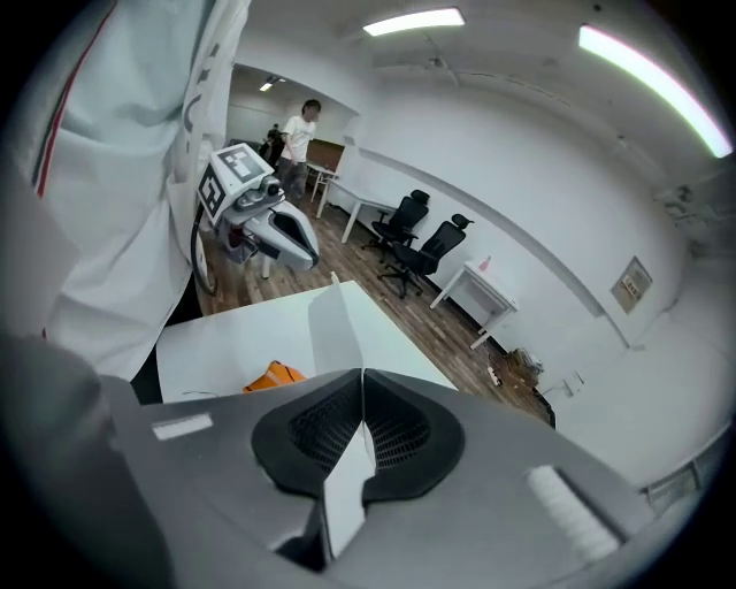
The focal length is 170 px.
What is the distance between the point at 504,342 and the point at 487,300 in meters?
0.60

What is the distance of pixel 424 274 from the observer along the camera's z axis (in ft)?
6.28

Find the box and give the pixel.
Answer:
(273, 376)

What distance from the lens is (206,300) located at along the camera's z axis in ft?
3.55

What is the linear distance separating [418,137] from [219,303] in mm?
3162

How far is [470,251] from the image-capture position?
2004 millimetres

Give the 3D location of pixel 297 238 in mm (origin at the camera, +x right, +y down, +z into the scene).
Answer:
(-103, -75, 241)

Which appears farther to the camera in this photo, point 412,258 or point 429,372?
point 412,258

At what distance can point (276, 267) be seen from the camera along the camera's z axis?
1646mm

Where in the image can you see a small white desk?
(484, 292)

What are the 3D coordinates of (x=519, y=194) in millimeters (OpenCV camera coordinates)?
(1683, -1048, 1415)

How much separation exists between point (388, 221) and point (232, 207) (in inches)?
108.62

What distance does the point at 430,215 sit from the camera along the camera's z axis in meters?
2.29

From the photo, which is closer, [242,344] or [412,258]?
[242,344]

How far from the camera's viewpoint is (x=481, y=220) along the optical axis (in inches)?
72.02

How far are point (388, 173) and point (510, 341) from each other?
122.05 inches

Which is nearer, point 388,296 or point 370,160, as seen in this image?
point 388,296

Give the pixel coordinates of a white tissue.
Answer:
[332,327]

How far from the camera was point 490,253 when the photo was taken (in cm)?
184.0

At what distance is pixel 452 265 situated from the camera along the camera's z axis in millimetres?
2213
